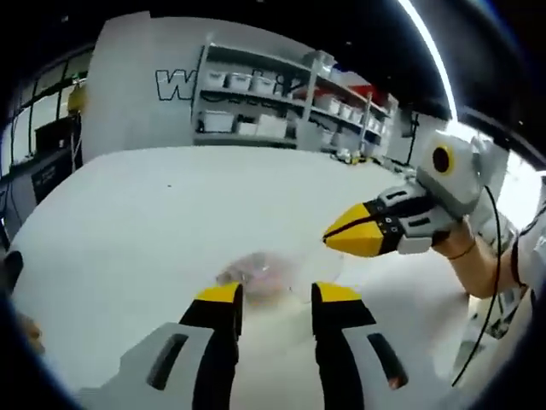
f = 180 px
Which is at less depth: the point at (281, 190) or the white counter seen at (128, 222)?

The white counter seen at (128, 222).

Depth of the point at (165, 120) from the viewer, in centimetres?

161.9 cm.

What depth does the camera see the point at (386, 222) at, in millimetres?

148 mm.

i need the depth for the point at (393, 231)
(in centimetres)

13.7 cm.

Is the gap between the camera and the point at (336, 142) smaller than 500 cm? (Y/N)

Y.

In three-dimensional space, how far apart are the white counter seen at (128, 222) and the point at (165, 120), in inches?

78.8 in.

